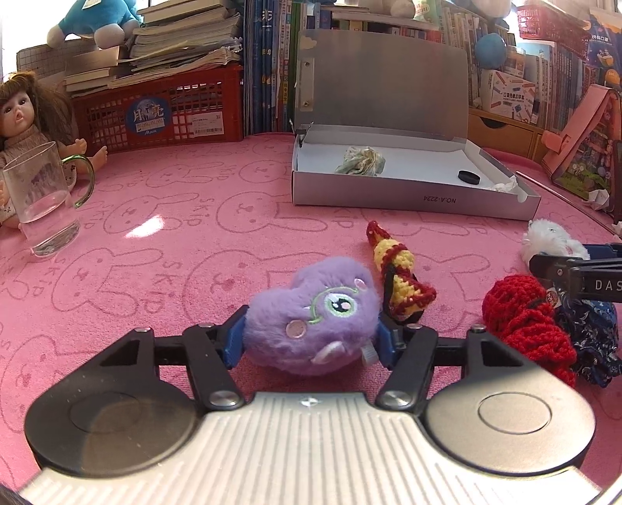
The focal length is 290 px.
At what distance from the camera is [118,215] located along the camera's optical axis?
269 mm

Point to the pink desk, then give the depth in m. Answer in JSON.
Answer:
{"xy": [163, 241], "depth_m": 0.233}

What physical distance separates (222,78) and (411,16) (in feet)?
1.236

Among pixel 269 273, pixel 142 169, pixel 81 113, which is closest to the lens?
pixel 269 273

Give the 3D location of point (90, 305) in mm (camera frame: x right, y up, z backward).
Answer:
(-163, -45, -167)

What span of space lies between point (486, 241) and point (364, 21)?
446mm

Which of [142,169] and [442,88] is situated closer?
[142,169]

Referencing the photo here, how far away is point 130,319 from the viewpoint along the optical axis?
0.533 ft

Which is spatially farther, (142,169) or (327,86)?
(327,86)

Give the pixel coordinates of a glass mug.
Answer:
(43, 206)

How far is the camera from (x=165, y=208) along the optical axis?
0.915 ft

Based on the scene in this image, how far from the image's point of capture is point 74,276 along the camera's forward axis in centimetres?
19.0

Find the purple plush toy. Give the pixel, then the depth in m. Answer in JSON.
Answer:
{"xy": [313, 324], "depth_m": 0.120}

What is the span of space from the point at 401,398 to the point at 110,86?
533 mm

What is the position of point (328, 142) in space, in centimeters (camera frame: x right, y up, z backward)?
(2.9, 16.8, -45.8)

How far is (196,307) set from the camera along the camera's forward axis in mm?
176

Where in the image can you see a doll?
(27, 117)

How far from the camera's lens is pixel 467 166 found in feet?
1.344

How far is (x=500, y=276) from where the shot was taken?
205 millimetres

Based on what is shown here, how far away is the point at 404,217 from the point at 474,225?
0.263ft

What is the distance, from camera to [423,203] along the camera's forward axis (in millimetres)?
278
